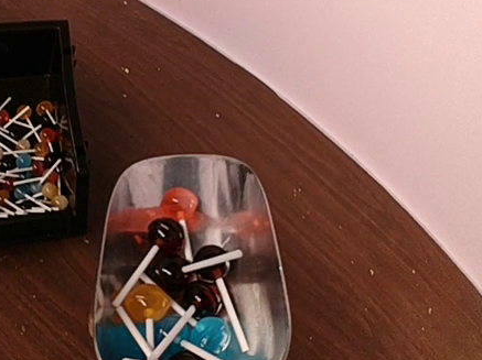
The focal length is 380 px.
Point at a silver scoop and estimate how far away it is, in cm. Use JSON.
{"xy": [233, 208], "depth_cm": 13.7}
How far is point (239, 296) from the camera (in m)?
0.119
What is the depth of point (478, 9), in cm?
30.4
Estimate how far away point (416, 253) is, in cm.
46.8
